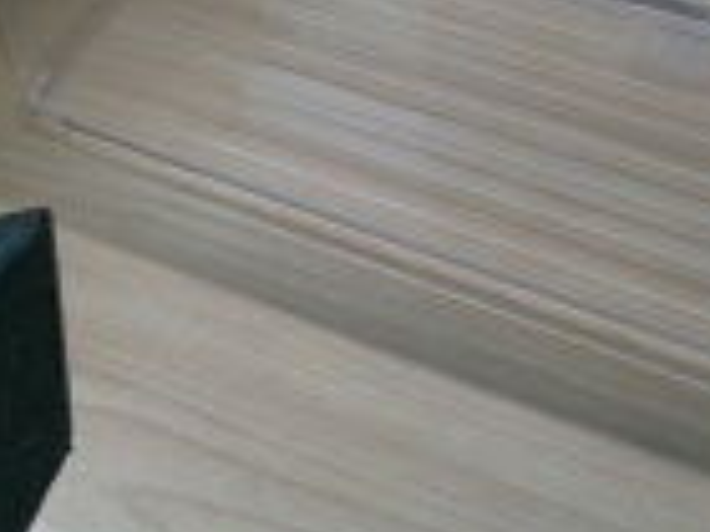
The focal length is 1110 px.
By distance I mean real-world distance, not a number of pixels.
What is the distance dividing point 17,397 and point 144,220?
5.31 inches

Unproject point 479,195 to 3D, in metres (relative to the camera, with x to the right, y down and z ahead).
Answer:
(0.025, -0.015, 0.222)

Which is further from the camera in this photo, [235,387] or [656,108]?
[656,108]

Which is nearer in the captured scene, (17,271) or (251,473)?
(17,271)

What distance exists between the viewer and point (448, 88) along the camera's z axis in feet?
0.79

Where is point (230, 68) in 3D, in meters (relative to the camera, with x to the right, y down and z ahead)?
(-0.028, -0.045, 0.246)

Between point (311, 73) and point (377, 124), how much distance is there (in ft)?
0.07

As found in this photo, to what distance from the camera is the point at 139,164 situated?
0.23m

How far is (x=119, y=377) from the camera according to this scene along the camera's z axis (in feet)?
0.66

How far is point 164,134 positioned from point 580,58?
0.09 m

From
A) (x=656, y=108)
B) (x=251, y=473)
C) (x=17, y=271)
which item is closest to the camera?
(x=17, y=271)

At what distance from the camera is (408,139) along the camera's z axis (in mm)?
231

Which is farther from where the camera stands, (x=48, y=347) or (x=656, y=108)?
(x=656, y=108)

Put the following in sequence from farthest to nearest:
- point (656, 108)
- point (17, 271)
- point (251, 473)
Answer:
point (656, 108)
point (251, 473)
point (17, 271)

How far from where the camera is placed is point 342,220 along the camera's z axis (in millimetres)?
219

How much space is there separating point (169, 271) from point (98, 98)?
0.166 ft

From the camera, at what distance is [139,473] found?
7.44 inches

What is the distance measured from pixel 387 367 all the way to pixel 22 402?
11.4 cm

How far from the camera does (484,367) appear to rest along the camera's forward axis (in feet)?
0.65

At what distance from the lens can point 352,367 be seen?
0.654 feet

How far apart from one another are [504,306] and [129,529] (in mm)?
77

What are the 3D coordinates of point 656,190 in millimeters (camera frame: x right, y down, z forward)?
(61, -16, 220)

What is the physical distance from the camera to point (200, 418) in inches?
7.68
